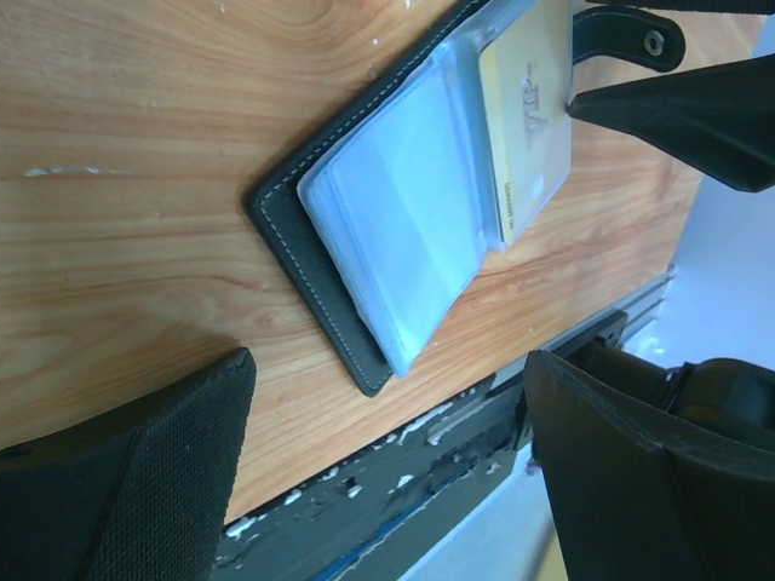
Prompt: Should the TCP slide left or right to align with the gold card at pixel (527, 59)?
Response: Right.

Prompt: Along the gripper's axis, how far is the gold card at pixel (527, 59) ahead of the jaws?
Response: 0.097 m.

